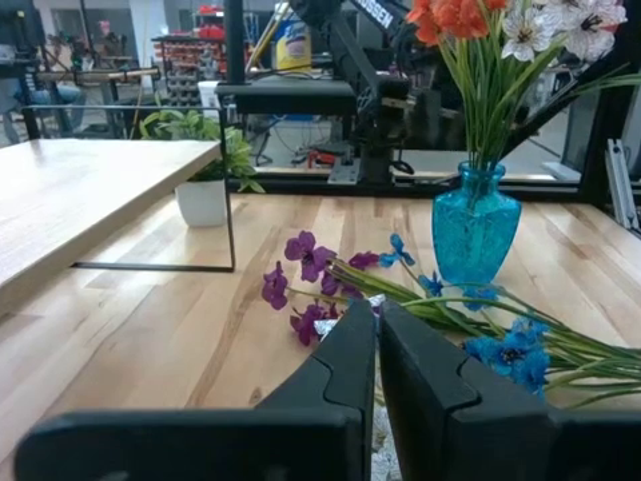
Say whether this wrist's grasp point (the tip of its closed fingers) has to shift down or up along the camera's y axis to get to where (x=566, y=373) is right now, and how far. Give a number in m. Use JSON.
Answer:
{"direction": "down", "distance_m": 0.087}

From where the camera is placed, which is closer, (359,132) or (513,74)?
(513,74)

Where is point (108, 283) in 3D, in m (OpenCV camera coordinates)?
(-0.253, 0.052, 0.525)

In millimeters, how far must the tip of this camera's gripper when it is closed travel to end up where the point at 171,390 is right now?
301

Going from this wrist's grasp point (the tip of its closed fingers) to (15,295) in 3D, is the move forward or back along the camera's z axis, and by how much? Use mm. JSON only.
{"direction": "forward", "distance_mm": 98}

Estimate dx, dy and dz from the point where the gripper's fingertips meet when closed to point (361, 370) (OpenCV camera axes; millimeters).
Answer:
(-8, 1, -40)

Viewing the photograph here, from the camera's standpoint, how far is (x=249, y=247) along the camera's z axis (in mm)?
609

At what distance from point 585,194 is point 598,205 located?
0.030 metres

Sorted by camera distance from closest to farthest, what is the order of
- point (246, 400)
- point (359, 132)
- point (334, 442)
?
point (334, 442)
point (246, 400)
point (359, 132)

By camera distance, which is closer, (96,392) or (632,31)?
(96,392)

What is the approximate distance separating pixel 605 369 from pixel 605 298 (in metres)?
0.202

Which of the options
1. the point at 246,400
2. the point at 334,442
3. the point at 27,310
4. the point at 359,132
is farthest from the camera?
the point at 359,132

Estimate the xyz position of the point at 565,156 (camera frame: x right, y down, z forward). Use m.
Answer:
(0.507, -0.173, 0.871)

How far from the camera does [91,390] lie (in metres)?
0.359

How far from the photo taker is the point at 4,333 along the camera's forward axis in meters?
0.439

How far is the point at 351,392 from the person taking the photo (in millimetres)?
62

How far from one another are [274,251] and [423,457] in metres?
0.529

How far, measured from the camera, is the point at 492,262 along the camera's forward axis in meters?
0.458

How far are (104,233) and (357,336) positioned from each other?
0.241 meters

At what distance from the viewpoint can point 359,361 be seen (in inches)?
2.85

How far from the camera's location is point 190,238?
2.119ft

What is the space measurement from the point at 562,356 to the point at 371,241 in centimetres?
31.9

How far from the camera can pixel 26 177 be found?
1.173 ft

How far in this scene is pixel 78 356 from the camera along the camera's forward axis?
40.1cm

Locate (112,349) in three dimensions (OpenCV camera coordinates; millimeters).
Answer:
(-195, 102, 411)

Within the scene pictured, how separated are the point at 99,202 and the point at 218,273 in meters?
0.251
